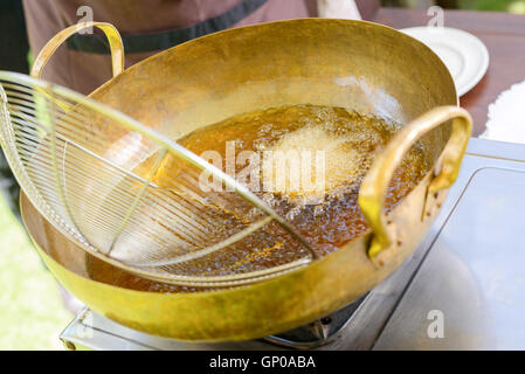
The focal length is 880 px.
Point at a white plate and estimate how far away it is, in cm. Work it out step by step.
Pixel: (455, 53)
Edge pixels: (412, 27), (483, 75)
Size in pixels = sqrt((483 - 412)^2 + (75 - 27)^2) = 86 px
Real size ≈ 10.3 cm
Depth = focal length * real size / size in pixels = 880 * 10.3 / 86 = 105.4 cm
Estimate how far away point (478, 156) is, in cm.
83.8
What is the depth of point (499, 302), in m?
0.72
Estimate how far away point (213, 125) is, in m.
0.91
